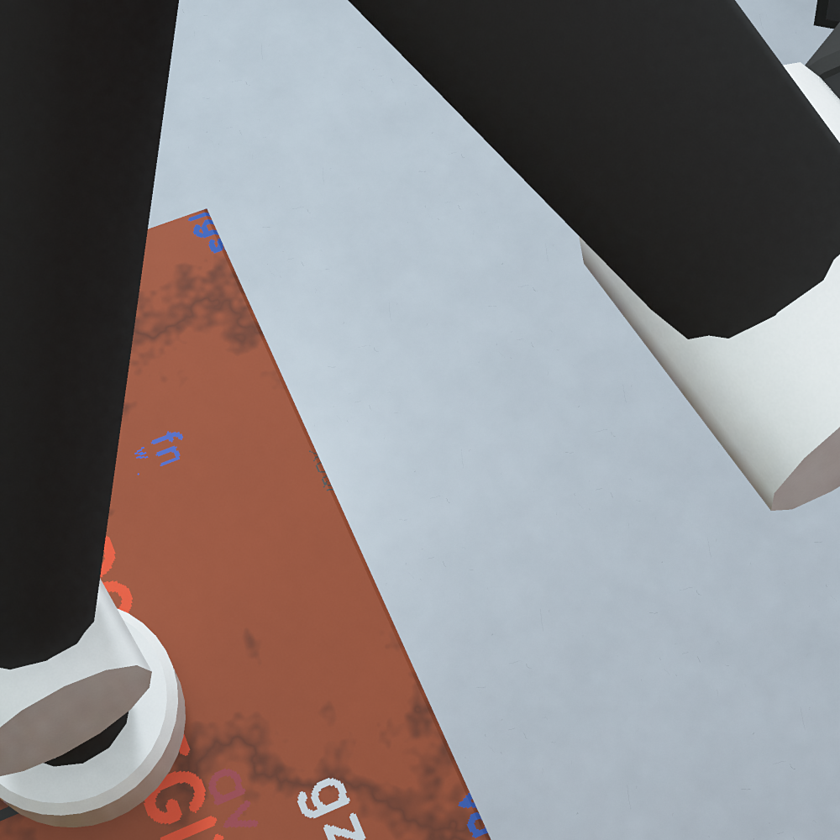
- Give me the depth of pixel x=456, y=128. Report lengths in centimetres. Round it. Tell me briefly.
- Around 182 cm.
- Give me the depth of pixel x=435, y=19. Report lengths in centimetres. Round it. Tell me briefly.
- Around 25 cm.
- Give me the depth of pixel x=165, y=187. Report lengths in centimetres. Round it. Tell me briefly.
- Around 178 cm.
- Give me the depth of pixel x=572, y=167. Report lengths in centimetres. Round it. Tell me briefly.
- Around 28 cm.
